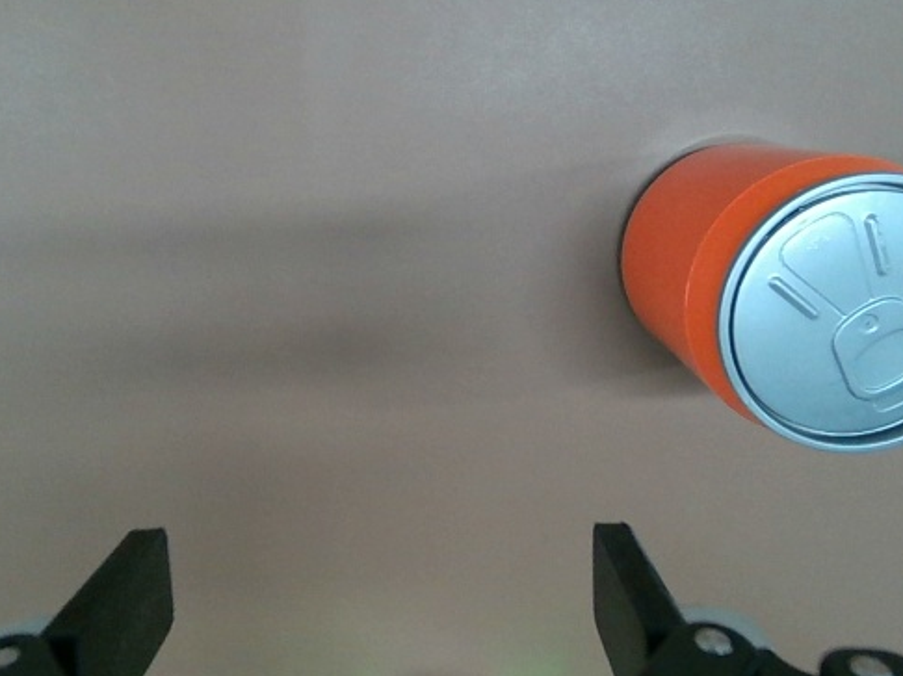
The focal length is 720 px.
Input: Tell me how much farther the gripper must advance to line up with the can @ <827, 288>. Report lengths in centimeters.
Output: Roughly 24.7 centimetres.
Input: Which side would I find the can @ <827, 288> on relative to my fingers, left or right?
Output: Right.
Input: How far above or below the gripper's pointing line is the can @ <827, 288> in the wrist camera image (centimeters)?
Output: Up 2.3 centimetres.
